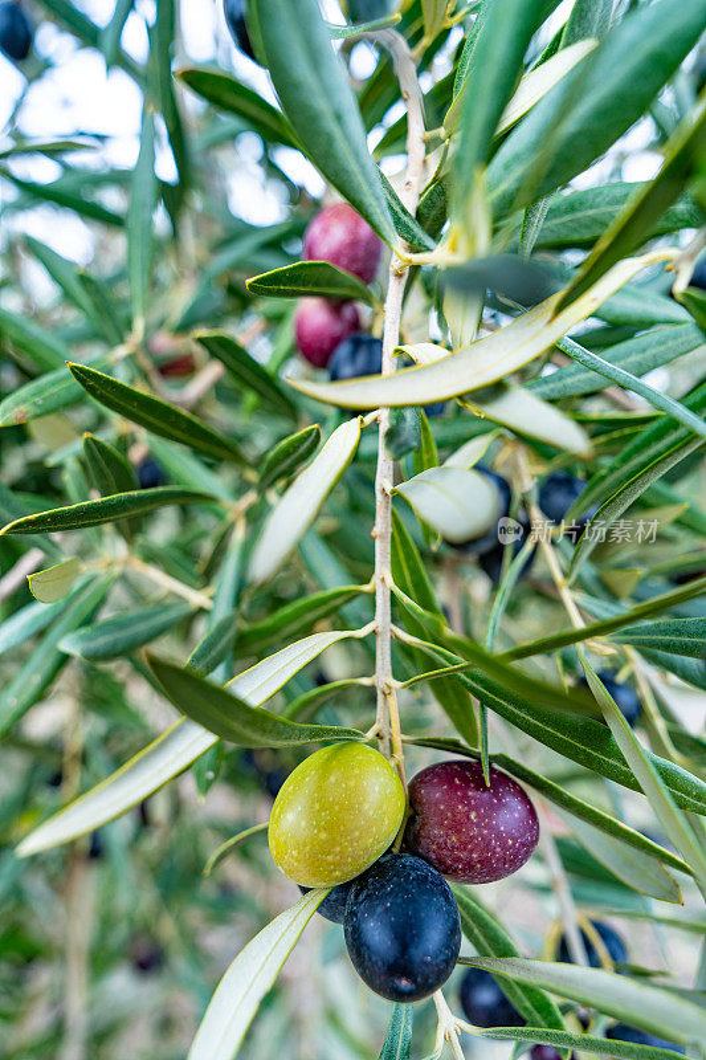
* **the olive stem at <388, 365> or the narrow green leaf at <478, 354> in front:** The narrow green leaf.
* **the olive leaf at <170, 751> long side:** 55 millimeters.
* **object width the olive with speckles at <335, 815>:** 18 millimeters.
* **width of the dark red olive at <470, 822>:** 20 millimeters.
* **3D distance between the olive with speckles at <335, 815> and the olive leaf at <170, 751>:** 27 millimeters.
